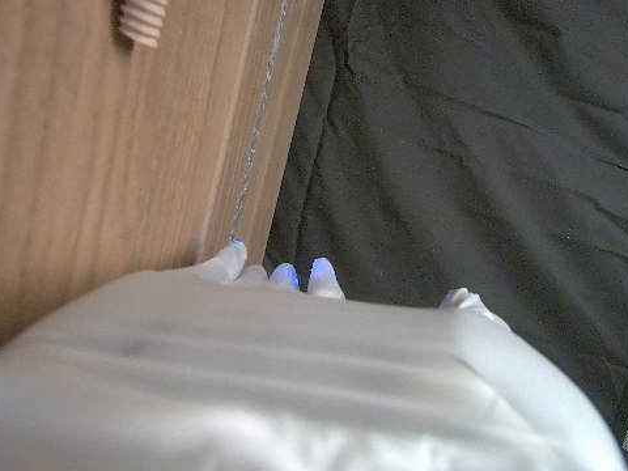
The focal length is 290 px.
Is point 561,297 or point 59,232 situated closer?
point 59,232

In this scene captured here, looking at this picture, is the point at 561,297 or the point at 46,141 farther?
the point at 561,297

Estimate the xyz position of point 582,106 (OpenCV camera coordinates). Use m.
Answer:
(0.521, -0.230, 0.574)

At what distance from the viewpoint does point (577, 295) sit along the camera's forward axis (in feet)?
1.910

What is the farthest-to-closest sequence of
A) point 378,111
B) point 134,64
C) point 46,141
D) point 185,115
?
point 378,111
point 185,115
point 134,64
point 46,141

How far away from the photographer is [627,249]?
58.5 centimetres

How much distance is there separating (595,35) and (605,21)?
0.030 m

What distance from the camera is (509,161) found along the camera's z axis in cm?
56.9

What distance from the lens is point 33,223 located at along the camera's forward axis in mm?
79

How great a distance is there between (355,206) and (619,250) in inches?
21.21

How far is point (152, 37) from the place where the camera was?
0.319ft

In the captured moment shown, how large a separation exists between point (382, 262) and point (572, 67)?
0.503 metres

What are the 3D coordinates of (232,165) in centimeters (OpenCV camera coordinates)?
(-6.6, -5.1, 23.4)

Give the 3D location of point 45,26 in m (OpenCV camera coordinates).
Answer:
(-0.064, -0.046, 0.071)

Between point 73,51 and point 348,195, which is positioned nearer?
point 73,51

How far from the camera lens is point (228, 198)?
24.4 centimetres

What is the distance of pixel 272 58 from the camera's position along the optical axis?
10.98 inches

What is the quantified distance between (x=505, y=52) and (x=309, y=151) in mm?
412

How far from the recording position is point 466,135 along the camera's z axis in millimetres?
564

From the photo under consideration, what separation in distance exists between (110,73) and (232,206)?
0.169 meters

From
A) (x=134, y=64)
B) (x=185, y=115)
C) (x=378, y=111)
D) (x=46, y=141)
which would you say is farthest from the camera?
(x=378, y=111)

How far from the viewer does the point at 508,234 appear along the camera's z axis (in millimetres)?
571

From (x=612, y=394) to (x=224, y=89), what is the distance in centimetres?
87.8
